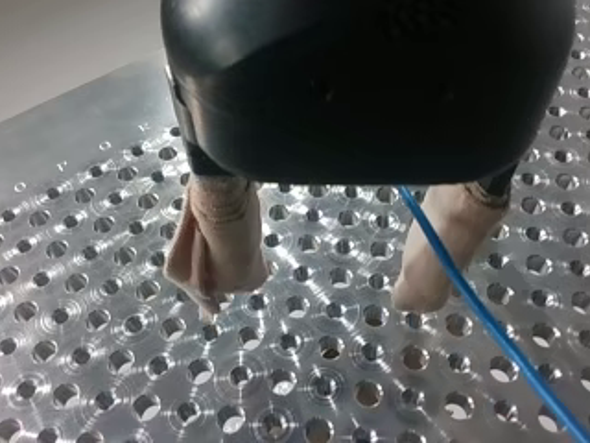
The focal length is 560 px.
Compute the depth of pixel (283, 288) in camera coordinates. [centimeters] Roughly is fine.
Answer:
The depth is 21 cm.
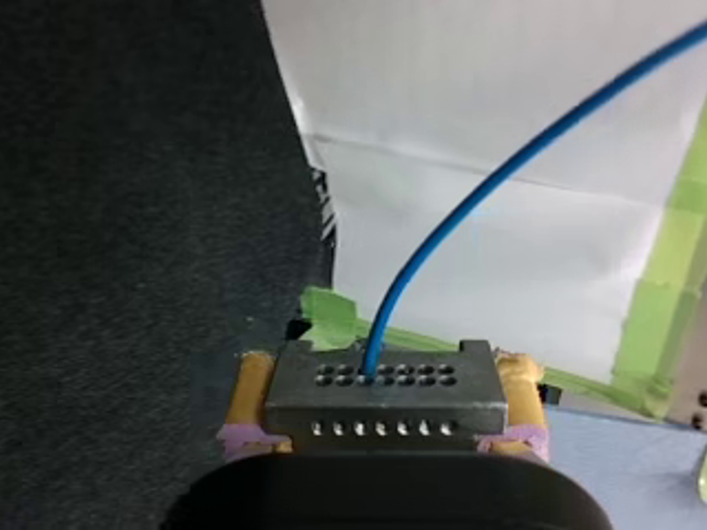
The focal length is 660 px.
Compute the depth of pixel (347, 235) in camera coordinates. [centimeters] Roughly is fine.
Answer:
The depth is 61 cm.
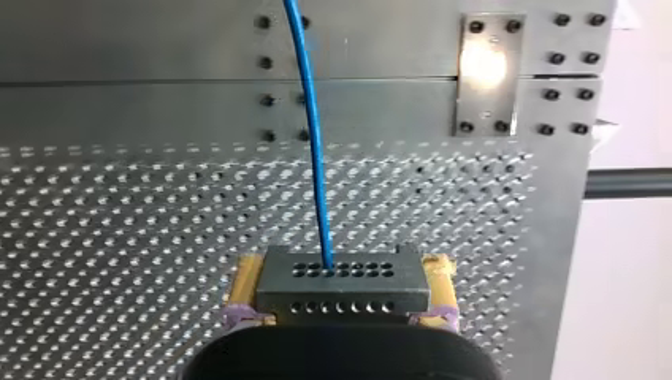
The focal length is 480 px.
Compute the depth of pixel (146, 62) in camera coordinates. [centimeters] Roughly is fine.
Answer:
The depth is 39 cm.
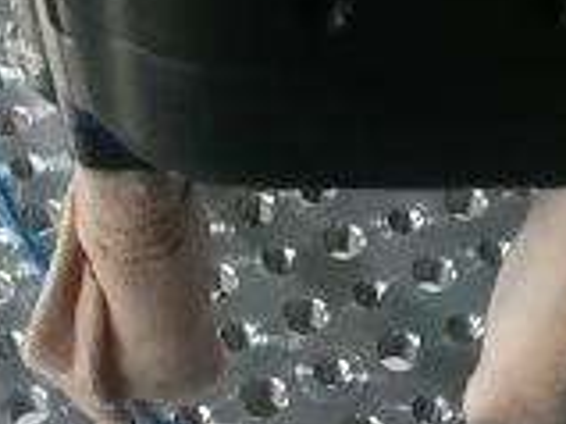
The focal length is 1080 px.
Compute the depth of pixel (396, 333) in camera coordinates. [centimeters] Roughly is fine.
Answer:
The depth is 21 cm.
